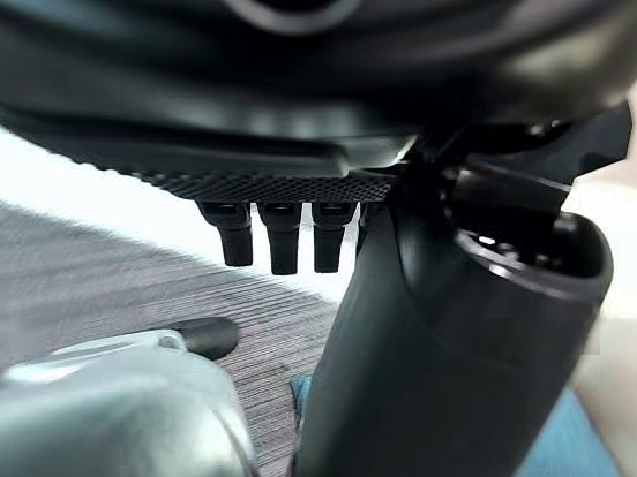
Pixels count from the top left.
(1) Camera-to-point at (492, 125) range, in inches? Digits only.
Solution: 2.4
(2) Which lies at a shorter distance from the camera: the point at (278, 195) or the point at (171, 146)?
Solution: point at (171, 146)
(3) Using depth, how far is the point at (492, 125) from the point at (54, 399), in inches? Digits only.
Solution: 6.1
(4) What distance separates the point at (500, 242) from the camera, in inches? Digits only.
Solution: 2.6
